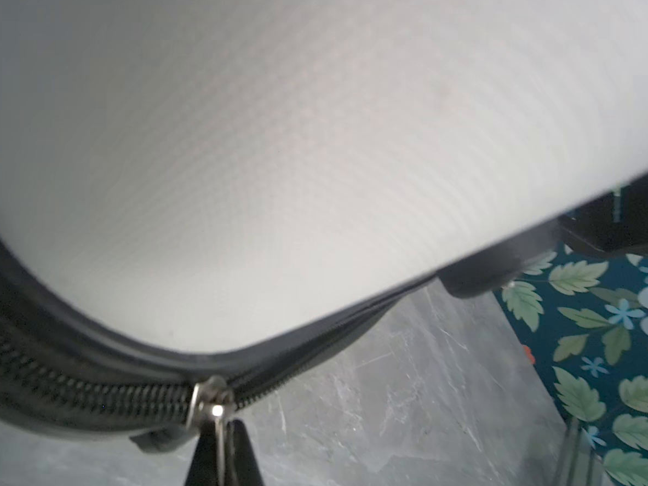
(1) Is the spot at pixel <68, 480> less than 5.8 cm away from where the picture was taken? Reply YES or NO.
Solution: NO
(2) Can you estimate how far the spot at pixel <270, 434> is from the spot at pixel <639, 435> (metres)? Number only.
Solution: 0.642
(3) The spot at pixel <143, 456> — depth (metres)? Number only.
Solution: 0.159
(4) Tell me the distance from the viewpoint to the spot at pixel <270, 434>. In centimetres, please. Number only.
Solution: 22.2
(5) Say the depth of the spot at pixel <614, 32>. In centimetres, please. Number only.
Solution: 5.3
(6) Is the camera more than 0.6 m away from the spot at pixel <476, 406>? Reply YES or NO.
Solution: NO
